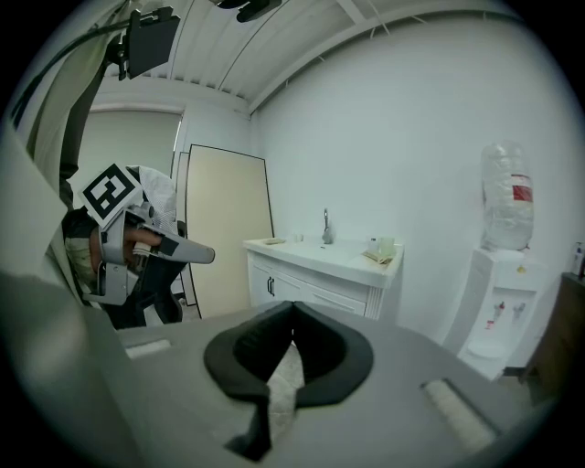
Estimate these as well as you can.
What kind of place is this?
A white-walled room with a sink
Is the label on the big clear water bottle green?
No, it's red
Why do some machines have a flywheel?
A flywheel stores energy as it spins, which helps keep the machine's speed steady.
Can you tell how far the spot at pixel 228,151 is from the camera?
Roughly 127.1 centimetres.
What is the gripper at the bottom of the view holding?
Nothing that can be seen
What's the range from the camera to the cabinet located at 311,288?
It's 59.8 centimetres away.
